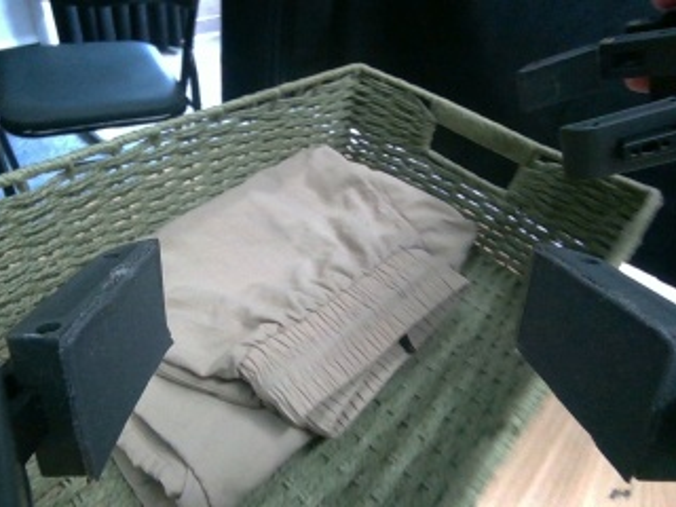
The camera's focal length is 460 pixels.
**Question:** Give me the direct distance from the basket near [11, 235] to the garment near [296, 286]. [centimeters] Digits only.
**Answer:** 17

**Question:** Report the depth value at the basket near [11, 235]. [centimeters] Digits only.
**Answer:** 24

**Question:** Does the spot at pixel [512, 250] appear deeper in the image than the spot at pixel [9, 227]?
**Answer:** yep

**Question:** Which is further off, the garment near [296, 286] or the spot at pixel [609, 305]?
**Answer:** garment near [296, 286]

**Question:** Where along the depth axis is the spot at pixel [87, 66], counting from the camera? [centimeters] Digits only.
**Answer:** 99

